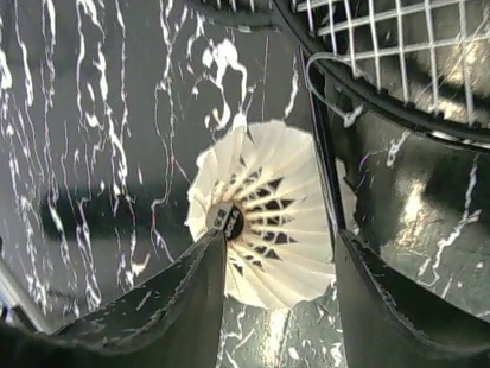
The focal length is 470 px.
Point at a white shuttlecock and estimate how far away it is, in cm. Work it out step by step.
Position in the image: (255, 191)
Endpoints: (239, 126), (273, 308)
Span in the image = √((273 - 239)² + (308 - 126)²) = 185 px
Actual span ≈ 6.8 cm
Distance = focal length × actual span / span in the image = 470 × 6.8 / 185 = 17.3 cm
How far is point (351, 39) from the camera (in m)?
0.14
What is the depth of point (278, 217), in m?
0.17
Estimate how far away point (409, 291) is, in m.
0.09
